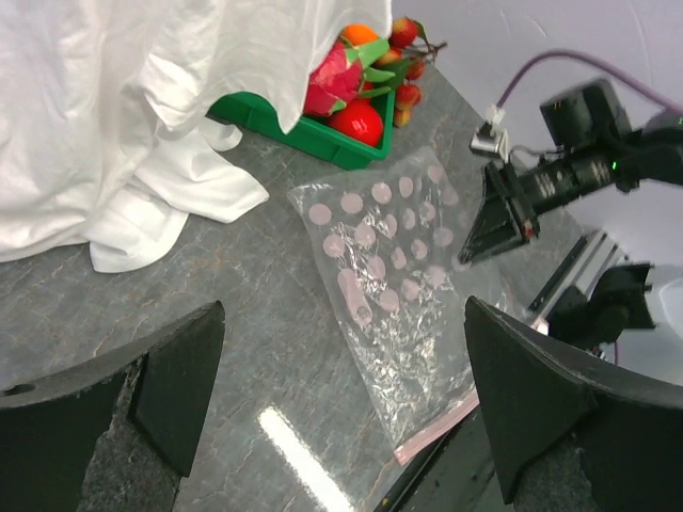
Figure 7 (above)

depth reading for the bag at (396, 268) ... 56 centimeters.
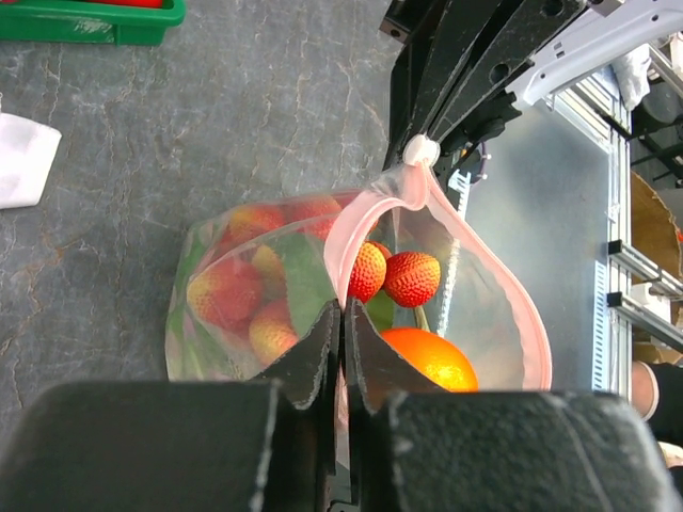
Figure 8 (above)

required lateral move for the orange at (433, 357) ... Right.
